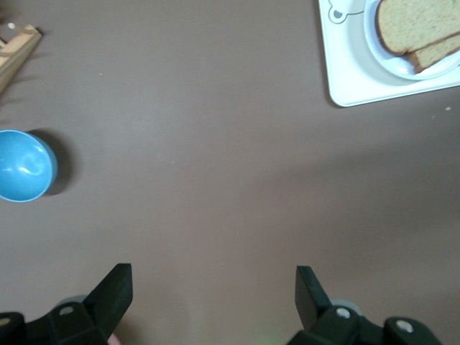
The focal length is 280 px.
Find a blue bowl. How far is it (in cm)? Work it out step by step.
Location: (23, 165)
Edge pixels: (28, 134), (28, 200)
Apparent size = 200 - 134 = 66 px
Actual size ≈ 12.8 cm
Distance from the camera = focal length · actual size / apparent size = 280 · 12.8 / 66 = 54.3 cm
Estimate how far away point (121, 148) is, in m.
0.557
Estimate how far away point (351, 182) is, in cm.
57.8
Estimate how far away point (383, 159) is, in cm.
57.0
